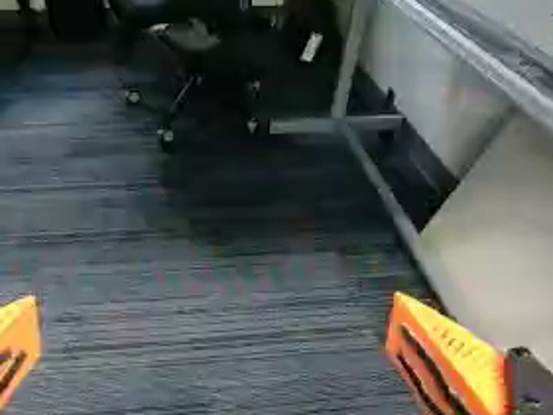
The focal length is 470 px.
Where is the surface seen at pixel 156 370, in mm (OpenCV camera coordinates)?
(-291, 392, 1102)

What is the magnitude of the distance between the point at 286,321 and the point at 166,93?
4.328 feet

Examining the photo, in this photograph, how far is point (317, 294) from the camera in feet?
4.42

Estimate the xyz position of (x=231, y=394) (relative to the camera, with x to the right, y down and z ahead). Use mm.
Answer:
(-110, 433, 1091)

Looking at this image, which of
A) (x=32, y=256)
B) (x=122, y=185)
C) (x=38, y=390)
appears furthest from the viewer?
(x=122, y=185)

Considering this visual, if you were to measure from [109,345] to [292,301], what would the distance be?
19.63 inches

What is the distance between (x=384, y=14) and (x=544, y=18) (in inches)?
50.14

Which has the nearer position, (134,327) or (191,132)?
(134,327)

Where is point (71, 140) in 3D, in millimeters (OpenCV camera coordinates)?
(-818, -267, 1771)

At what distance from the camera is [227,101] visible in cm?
210.3

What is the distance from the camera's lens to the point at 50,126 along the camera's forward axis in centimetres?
182.9

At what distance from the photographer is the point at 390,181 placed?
1.77 m

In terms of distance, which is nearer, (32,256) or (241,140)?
(32,256)

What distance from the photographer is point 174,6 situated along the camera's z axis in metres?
1.55

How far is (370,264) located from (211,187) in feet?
1.94

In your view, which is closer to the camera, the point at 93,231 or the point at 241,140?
the point at 93,231

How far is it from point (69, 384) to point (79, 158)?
93.0cm

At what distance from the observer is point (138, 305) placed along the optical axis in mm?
1234

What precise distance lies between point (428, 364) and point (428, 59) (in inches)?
70.39

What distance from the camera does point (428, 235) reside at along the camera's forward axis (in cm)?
149.7

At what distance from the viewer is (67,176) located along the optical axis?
161.0 centimetres

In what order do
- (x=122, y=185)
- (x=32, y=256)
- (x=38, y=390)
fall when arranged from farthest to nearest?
(x=122, y=185) > (x=32, y=256) > (x=38, y=390)

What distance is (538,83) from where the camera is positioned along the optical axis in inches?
36.01
